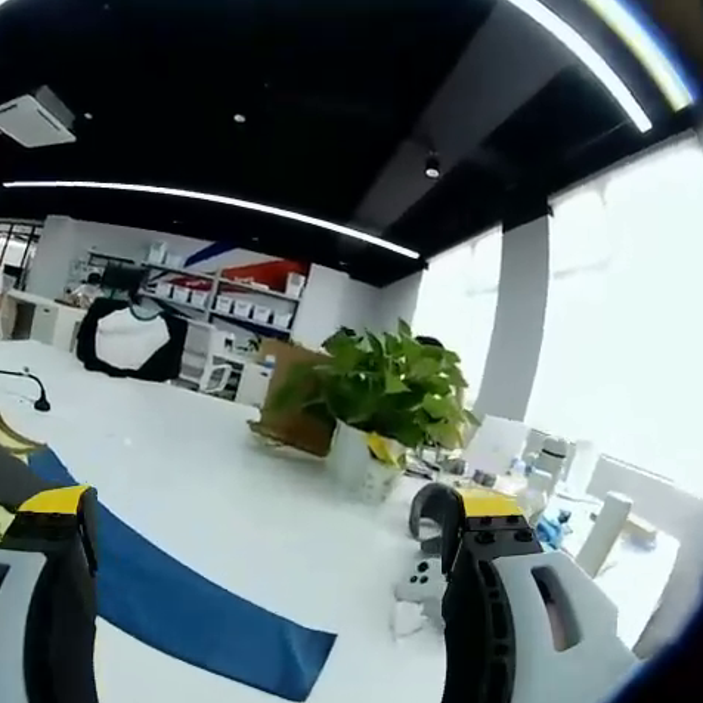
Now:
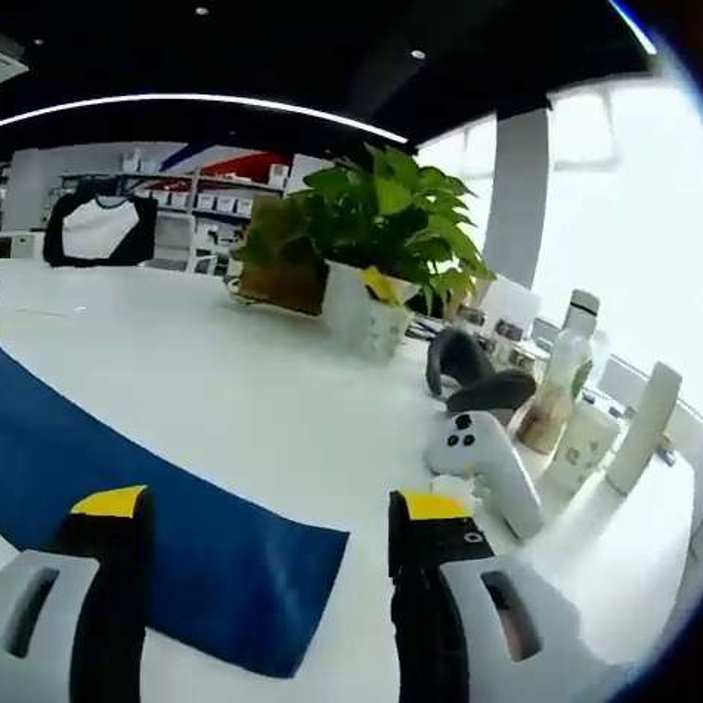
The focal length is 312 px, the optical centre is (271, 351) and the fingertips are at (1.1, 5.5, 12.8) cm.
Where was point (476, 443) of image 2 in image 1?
[428, 583]
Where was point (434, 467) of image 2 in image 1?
[399, 595]
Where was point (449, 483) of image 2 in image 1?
[407, 607]
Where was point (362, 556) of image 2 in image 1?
[344, 655]
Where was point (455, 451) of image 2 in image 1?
[414, 586]
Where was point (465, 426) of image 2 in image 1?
[424, 569]
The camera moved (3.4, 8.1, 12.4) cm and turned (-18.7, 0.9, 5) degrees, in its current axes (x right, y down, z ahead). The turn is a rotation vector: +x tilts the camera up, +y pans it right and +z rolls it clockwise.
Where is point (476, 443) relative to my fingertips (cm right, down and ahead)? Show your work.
Same point in image 1: (428, 583)
Lens distortion: too large to triangulate
Depth: about 19.3 cm
Right of the camera: about 15.6 cm
Down from the camera: about 7.0 cm
Offset = (right, down, depth) - fingertips = (15.6, 7.0, 19.3) - (1.1, 5.5, 12.8) = (14.5, 1.5, 6.5) cm
Between the fingers? no
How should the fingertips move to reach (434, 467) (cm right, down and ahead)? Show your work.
Same point in image 1: (399, 595)
Lens distortion: too large to triangulate
Depth: about 21.1 cm
Right of the camera: about 13.0 cm
Down from the camera: about 9.2 cm
Offset = (right, down, depth) - fingertips = (13.0, 9.2, 21.1) - (1.1, 5.5, 12.8) = (11.9, 3.7, 8.3) cm
Between the fingers? no
